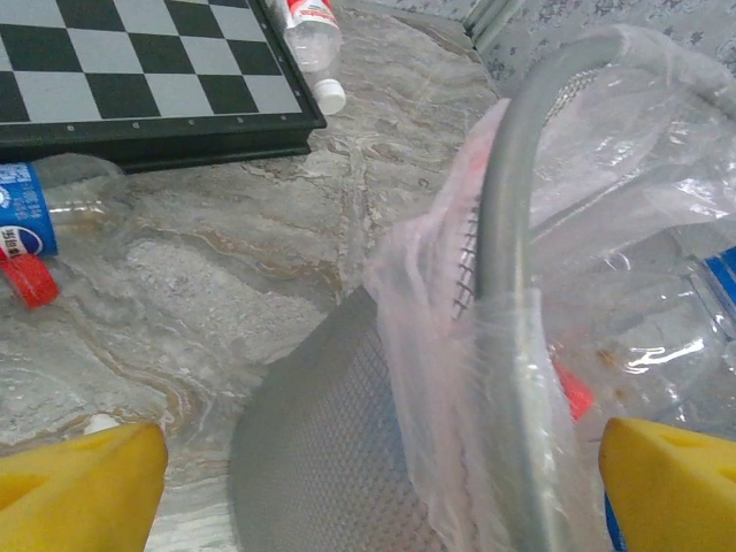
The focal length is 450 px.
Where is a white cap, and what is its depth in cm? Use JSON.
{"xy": [328, 91], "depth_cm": 42.3}
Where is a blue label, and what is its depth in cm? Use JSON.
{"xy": [27, 230], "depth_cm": 24.8}
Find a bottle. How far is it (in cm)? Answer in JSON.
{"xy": [58, 200], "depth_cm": 26.4}
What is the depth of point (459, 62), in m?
0.65
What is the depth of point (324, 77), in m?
0.45
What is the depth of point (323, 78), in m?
0.45
